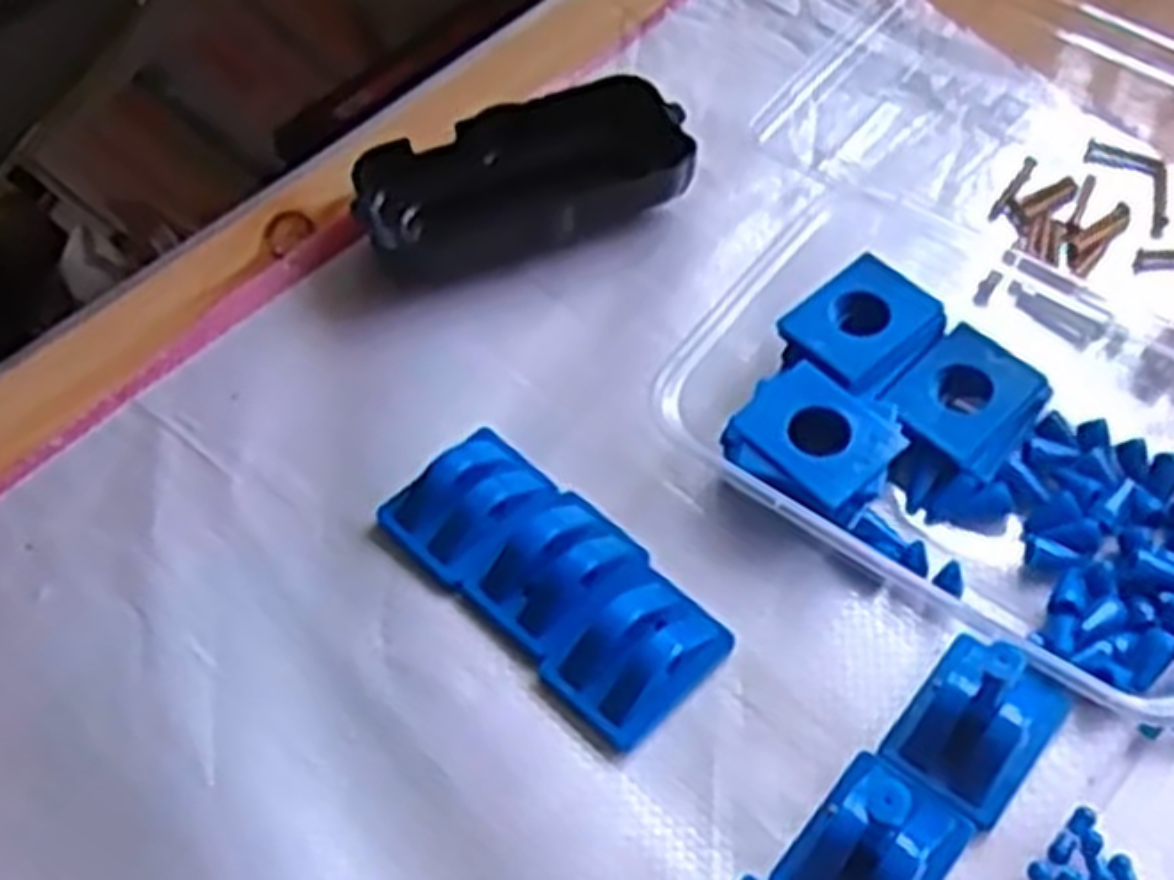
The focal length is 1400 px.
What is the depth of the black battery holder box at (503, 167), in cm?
46.8
